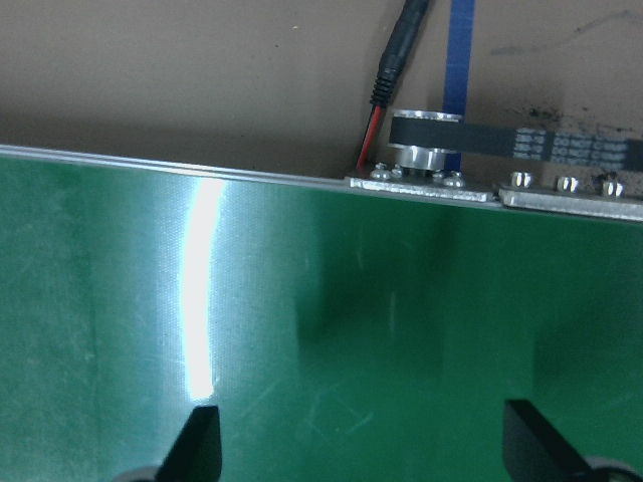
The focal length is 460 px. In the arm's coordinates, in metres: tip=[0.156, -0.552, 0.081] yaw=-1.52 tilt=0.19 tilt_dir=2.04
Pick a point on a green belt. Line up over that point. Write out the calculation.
Green belt: at (302, 332)
Going straight down, the gripper lands at: (362, 394)
Offset right in the picture ≈ -0.022 m
Offset up in the picture ≈ 0.023 m
Picture right, in the arm's axes = (cos(yaw), sin(yaw)) = (cos(-1.52), sin(-1.52)) = (0.051, -0.999)
Picture up, in the arm's axes = (-sin(yaw), cos(yaw)) = (0.999, 0.051)
Move = offset right · picture right + offset up · picture up = -0.022 · (0.051, -0.999) + 0.023 · (0.999, 0.051) = (0.022, 0.023) m
Target = tip + move = (0.156, -0.552) + (0.022, 0.023) = (0.178, -0.529) m
Distance to move = √(0.022² + 0.023²) = 0.032 m
Lined up before the move (within 0.02 m)? 0.032 ≥ 0.02, so no
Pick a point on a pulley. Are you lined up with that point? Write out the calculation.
Pulley: at (427, 153)
Going straight down, the gripper lands at: (362, 394)
Offset right in the picture ≈ 0.022 m
Offset up in the picture ≈ 0.088 m
Picture right, in the arm's axes = (cos(yaw), sin(yaw)) = (cos(-1.52), sin(-1.52)) = (0.051, -0.999)
Picture up, in the arm's axes = (-sin(yaw), cos(yaw)) = (0.999, 0.051)
Move = offset right · picture right + offset up · picture up = 0.022 · (0.051, -0.999) + 0.088 · (0.999, 0.051) = (0.089, -0.017) m
Target = tip + move = (0.156, -0.552) + (0.089, -0.017) = (0.245, -0.569) m
Distance to move = √(0.089² + (-0.017)²) = 0.091 m
Lined up (within 0.02 m)? 0.091 ≥ 0.02, so no
